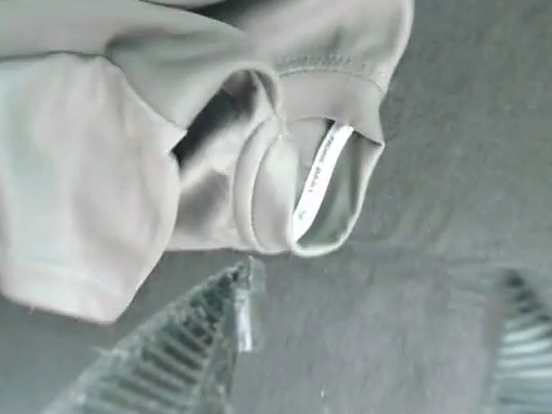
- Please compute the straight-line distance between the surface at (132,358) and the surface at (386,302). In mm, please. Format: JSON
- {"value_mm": 171}
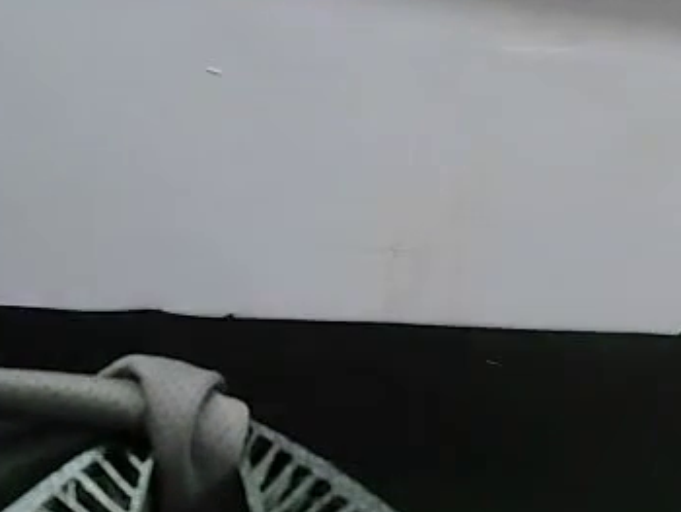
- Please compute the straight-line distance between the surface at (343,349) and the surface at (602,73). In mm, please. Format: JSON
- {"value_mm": 198}
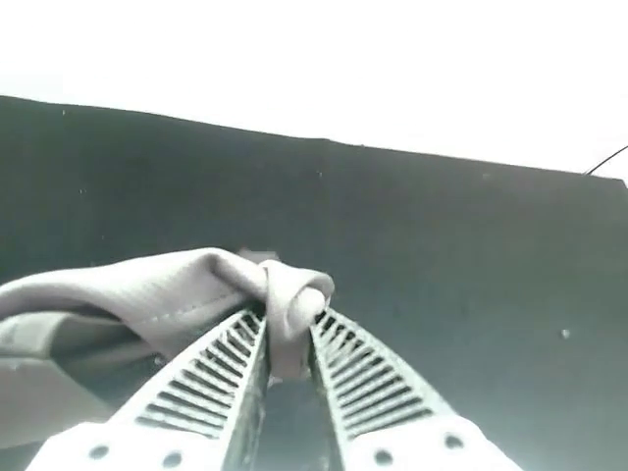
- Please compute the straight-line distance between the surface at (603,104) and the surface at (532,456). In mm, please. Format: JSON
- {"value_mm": 374}
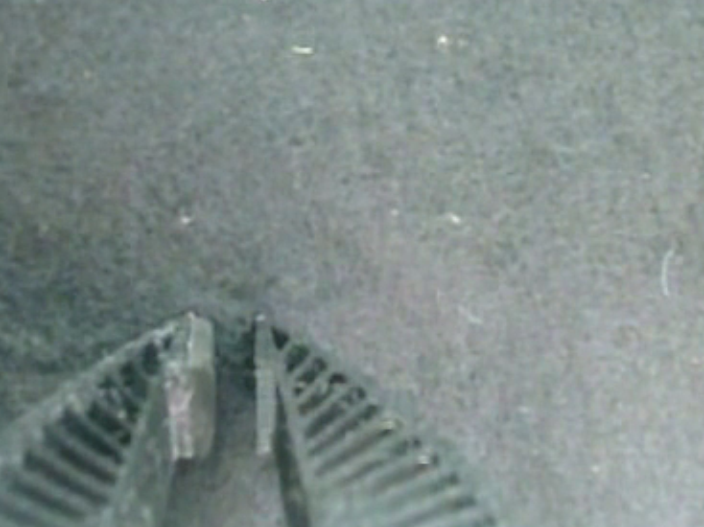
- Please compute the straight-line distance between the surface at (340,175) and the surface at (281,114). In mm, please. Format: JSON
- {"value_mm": 14}
